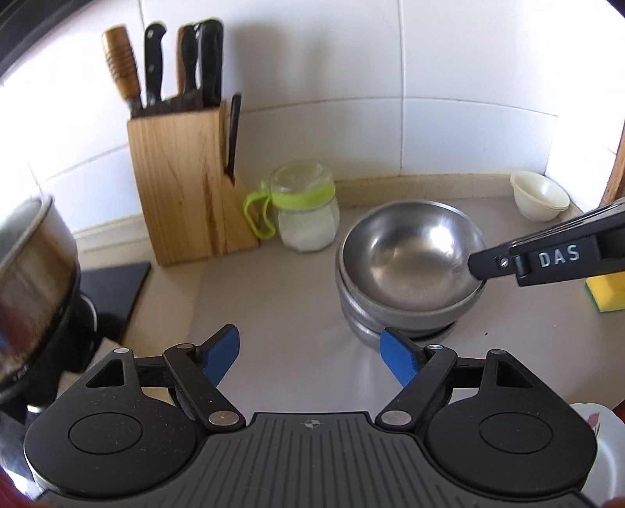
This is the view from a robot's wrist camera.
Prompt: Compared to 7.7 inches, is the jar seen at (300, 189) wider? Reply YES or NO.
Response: NO

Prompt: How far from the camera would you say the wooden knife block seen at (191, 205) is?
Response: 35 centimeters

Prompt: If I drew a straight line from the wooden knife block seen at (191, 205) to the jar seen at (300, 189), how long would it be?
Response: 14 centimeters

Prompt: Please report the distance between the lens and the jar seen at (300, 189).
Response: 33 centimeters

